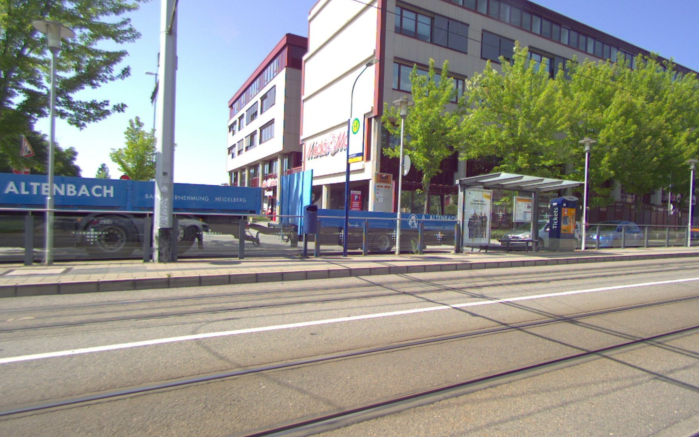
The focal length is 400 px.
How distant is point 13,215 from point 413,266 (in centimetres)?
908

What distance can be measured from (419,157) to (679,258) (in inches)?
400

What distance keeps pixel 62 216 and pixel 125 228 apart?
1.61m

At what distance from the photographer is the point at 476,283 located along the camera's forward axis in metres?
7.71

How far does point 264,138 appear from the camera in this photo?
46038 mm

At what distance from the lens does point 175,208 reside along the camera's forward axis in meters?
9.94

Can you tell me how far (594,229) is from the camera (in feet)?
55.5

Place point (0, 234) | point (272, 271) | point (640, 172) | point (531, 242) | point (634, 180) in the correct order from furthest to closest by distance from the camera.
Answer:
point (634, 180) → point (640, 172) → point (531, 242) → point (0, 234) → point (272, 271)

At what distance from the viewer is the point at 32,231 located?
8.74 m

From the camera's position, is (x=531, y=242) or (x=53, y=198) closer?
(x=53, y=198)

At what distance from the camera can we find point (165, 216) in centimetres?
860

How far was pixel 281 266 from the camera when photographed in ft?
26.3

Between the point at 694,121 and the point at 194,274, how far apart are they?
104 ft

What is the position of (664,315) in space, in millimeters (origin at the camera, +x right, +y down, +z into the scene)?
(4501, 1325, 5641)

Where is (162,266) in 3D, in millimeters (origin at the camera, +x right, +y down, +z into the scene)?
(-3512, 864, 7537)

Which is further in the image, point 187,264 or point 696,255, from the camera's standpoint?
point 696,255

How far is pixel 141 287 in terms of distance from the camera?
642cm

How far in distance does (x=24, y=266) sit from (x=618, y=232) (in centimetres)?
2090

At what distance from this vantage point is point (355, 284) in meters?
7.39

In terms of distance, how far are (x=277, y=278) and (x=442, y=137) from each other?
13.3 meters

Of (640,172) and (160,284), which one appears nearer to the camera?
(160,284)

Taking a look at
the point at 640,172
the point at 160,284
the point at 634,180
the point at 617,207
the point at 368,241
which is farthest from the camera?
the point at 617,207

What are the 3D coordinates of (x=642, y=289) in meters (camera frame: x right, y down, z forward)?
(5.59, 1.29, 7.53)
